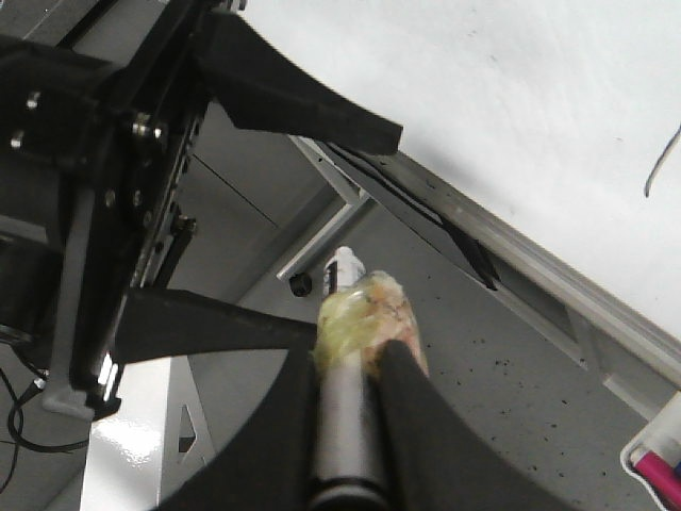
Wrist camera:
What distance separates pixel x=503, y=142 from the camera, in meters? I'd say 0.274 m.
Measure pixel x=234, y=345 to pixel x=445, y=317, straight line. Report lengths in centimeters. ~105.7 cm
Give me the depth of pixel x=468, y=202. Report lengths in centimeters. Looks like 30.7 cm.
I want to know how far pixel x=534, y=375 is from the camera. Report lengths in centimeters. Estimated at 105.7 cm.
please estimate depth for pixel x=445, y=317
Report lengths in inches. Close to 47.1 in.
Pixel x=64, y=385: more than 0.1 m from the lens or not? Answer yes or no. Yes
